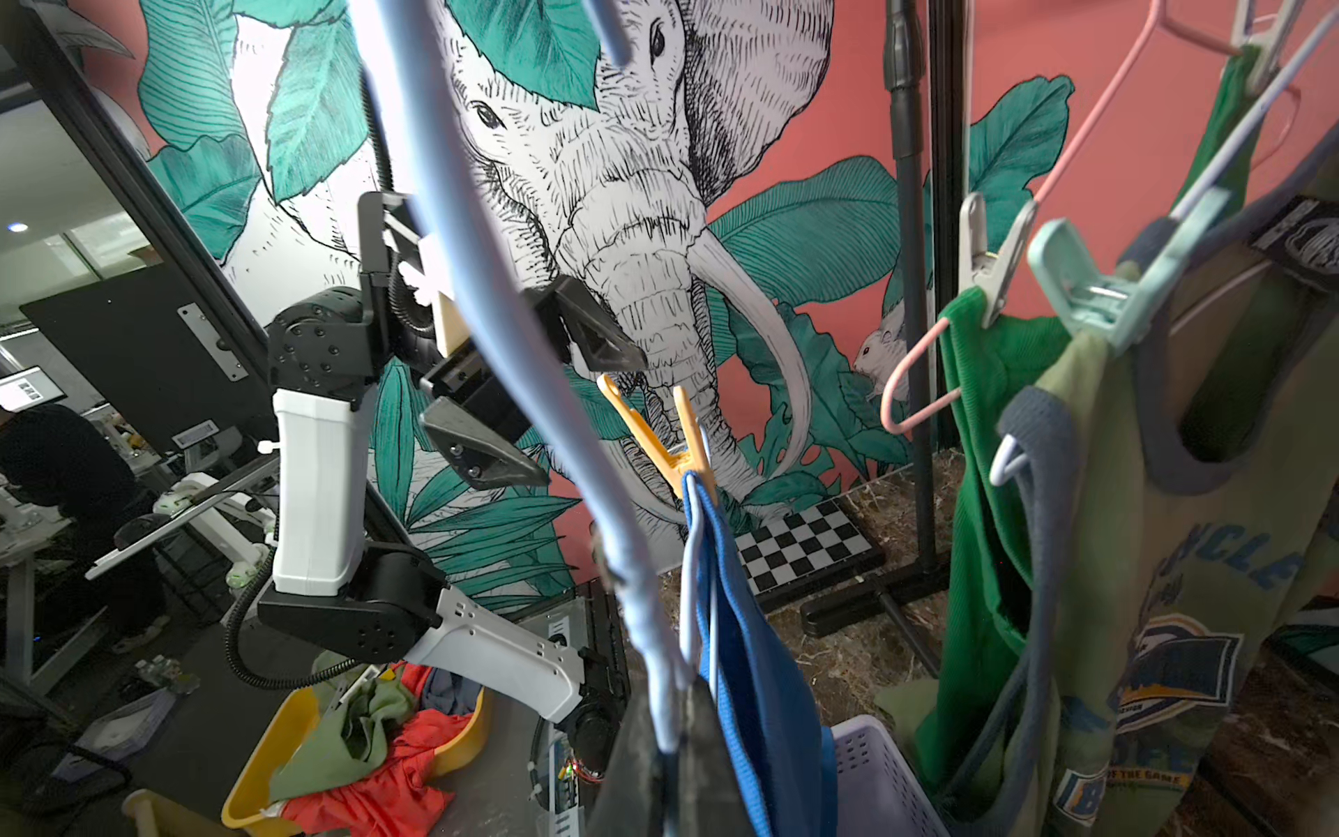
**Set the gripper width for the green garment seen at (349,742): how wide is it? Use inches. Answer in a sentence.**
A grasp on the green garment seen at (349,742) requires a jaw opening of about 3.5 inches.

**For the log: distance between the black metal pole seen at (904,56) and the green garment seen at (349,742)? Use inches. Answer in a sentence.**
Between the black metal pole seen at (904,56) and the green garment seen at (349,742), the distance is 36.0 inches.

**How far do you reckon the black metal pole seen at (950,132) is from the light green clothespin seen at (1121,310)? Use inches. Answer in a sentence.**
The straight-line distance between the black metal pole seen at (950,132) and the light green clothespin seen at (1121,310) is 27.9 inches.

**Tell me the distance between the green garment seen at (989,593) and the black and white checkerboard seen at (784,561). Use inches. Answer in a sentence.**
The estimated distance from the black and white checkerboard seen at (784,561) to the green garment seen at (989,593) is 19.0 inches.

